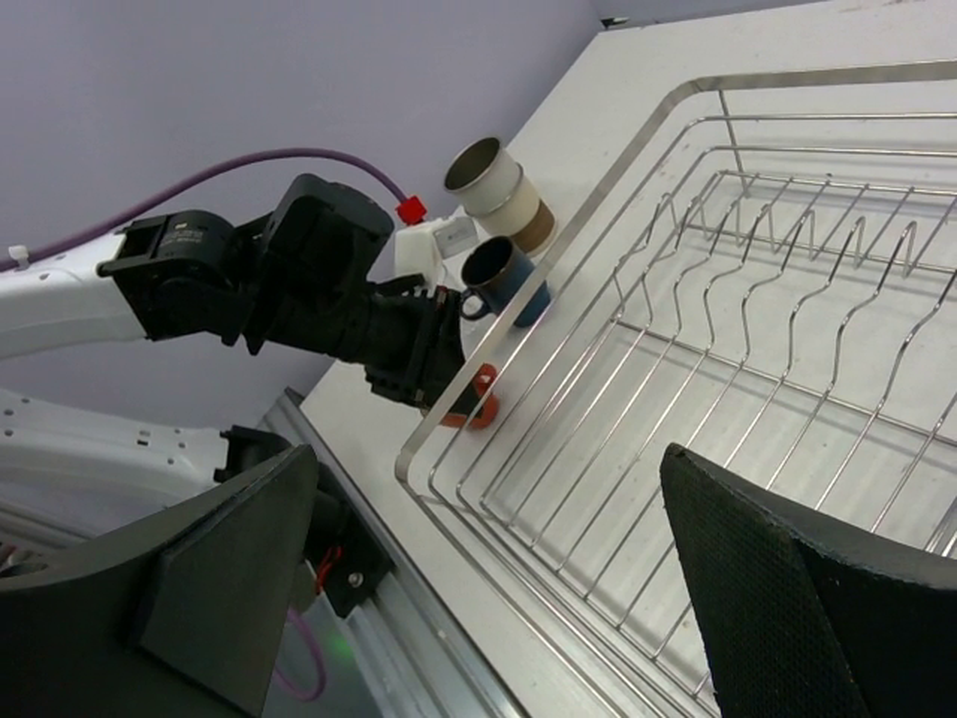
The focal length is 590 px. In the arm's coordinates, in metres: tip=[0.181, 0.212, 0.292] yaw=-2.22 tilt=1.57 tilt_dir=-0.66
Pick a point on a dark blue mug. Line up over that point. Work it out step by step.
Dark blue mug: pixel (501, 275)
Spot straight below the gripper: (784, 664)
Gap right in the image ≈ -0.130 m
Gap up in the image ≈ 0.337 m
Image right, in the arm's axes = (cos(yaw), sin(yaw)) = (cos(-2.22), sin(-2.22)) = (-0.605, -0.797)
Image up, in the arm's axes = (-sin(yaw), cos(yaw)) = (0.797, -0.605)
Move = gap right × image right + gap up × image up = -0.130 × (-0.605, -0.797) + 0.337 × (0.797, -0.605) = (0.347, -0.100) m
New position = tip + move = (0.181, 0.212) + (0.347, -0.100) = (0.528, 0.112) m
Distance to move = √(0.347² + (-0.100)²) = 0.361 m
Lined up before moving (within 0.02 m)? 0.361 ≥ 0.02, so no
